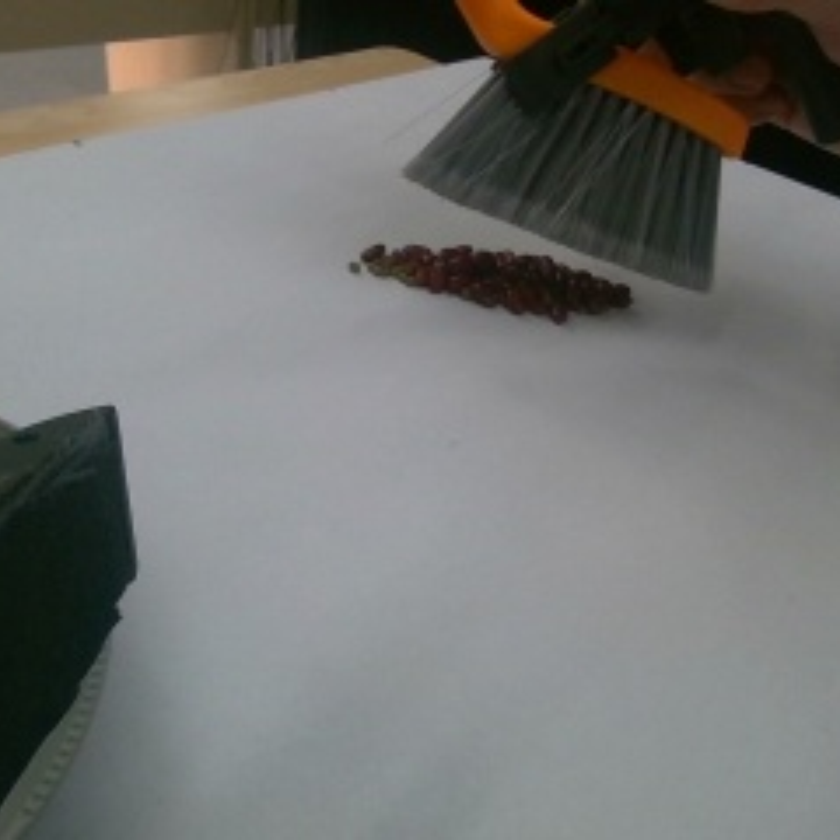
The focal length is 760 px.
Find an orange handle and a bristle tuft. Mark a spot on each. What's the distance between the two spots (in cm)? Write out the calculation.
Orange handle: pixel (638, 78), depth: about 29.5 cm
Bristle tuft: pixel (589, 173), depth: about 30.8 cm
Offset in the image plane: about 3.6 cm
Depth offset = 30.8 - 29.5 = 1.3 cm
Total distance = sqrt(offset in the image plane^2 + depth offset^2) = sqrt(3.6^2 + 1.3^2) = 3.8 cm
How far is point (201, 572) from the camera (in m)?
0.218
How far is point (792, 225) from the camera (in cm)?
49.6
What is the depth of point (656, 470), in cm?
28.7
